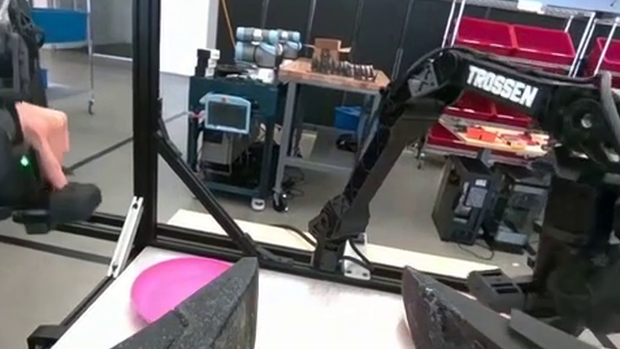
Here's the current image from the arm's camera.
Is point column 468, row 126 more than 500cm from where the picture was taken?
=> no
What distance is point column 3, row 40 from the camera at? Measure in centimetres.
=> 29.3
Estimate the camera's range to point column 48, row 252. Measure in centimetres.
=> 202.7
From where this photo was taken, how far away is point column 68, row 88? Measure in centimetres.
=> 417.6
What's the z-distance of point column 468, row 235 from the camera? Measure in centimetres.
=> 288.3
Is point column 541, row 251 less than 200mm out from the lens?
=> no
